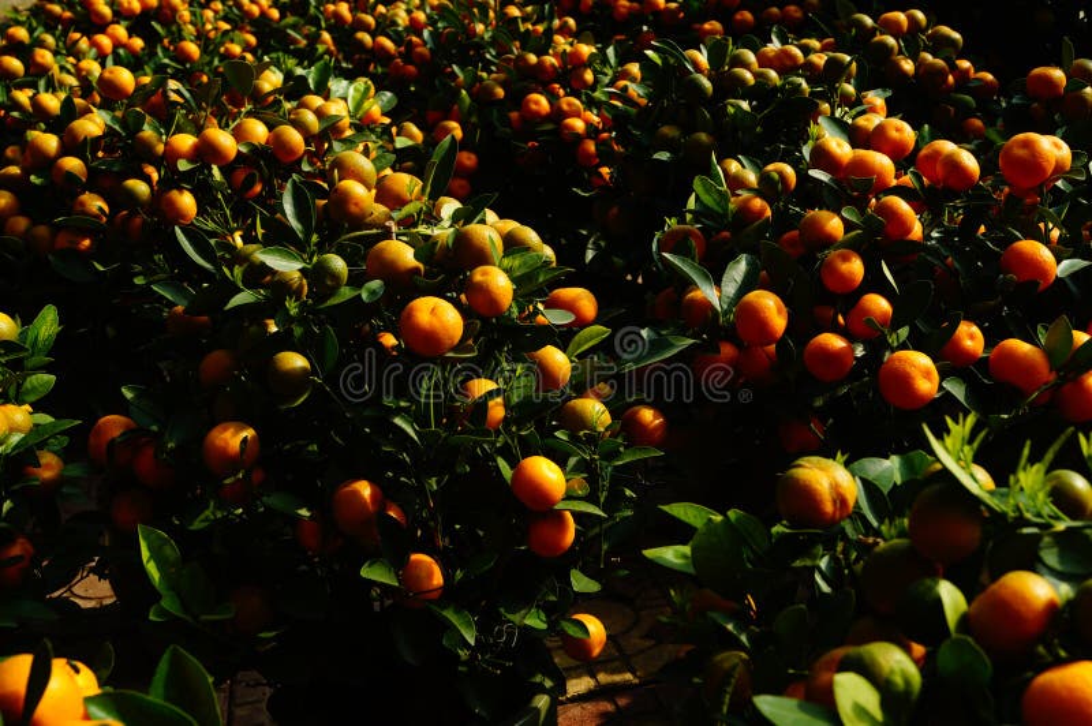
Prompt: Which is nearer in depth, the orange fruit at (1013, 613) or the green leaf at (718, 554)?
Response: The orange fruit.

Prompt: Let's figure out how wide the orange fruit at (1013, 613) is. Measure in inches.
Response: It's about 1.7 inches across.

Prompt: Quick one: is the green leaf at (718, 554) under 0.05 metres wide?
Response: Yes.

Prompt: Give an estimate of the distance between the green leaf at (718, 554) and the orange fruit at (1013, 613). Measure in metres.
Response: My estimate is 0.177 metres.

